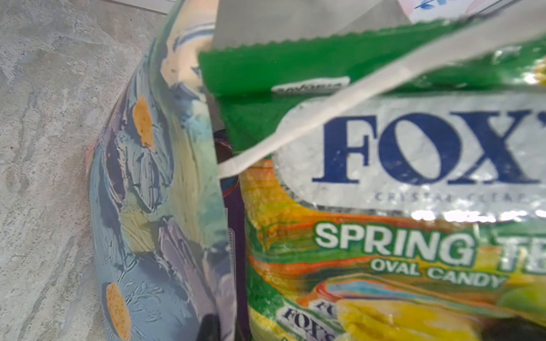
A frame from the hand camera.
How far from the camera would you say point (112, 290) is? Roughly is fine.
Close to 0.17 m.
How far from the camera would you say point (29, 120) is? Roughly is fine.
Close to 0.25 m.
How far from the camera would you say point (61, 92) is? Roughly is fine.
Close to 0.27 m.
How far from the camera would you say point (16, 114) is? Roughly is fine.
Close to 0.24 m.
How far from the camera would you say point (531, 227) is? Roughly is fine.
Close to 0.09 m.
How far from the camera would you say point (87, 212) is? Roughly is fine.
Close to 0.27 m.
